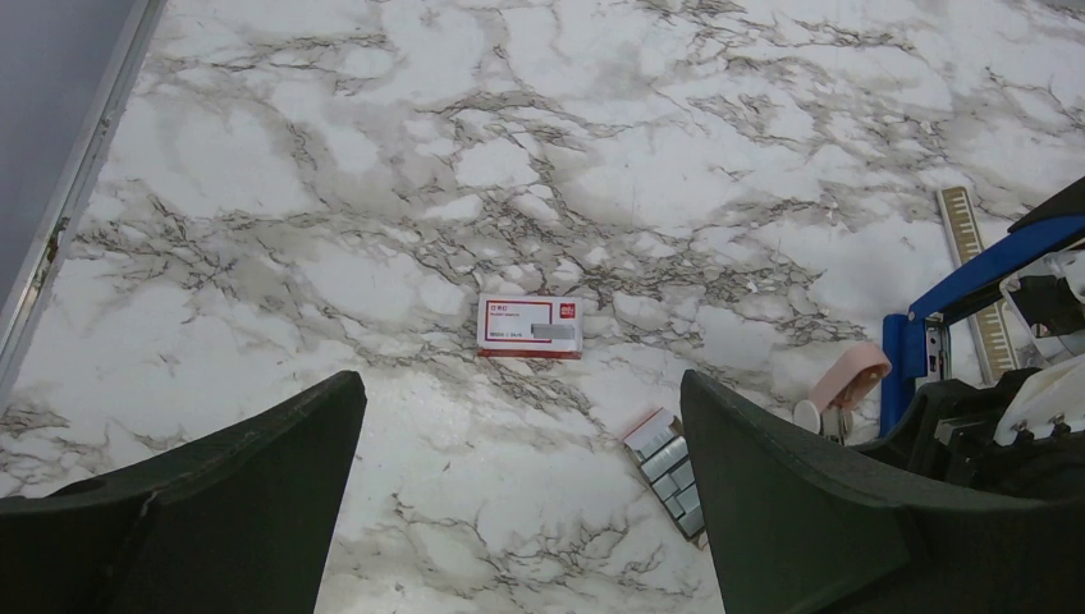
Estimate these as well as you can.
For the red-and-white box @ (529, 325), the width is 3.9 cm.
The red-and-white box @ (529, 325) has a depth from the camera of 35.7 cm.
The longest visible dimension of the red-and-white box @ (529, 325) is 6.6 cm.
